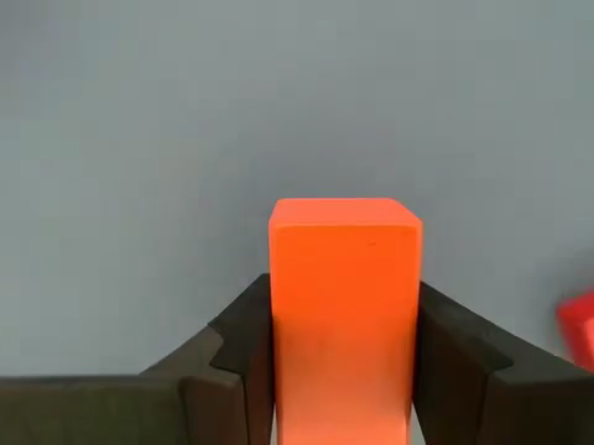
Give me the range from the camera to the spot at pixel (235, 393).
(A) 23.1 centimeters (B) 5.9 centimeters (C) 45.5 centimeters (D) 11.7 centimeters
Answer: (B) 5.9 centimeters
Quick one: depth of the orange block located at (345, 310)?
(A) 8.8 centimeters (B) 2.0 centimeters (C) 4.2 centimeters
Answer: (A) 8.8 centimeters
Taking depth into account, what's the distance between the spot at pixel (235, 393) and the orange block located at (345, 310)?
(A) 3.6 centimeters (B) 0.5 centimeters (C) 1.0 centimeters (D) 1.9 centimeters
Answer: (A) 3.6 centimeters
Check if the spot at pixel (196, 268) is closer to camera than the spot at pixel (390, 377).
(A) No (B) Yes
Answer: (A) No
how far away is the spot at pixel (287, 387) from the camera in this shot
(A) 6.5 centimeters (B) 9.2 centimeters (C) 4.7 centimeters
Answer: (B) 9.2 centimeters
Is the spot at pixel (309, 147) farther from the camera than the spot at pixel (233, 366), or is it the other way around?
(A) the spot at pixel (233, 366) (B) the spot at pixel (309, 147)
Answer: (B) the spot at pixel (309, 147)
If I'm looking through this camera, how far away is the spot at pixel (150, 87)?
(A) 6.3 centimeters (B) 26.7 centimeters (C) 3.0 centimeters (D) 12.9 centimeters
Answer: (D) 12.9 centimeters
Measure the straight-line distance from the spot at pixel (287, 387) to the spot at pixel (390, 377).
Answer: 2.4 centimeters
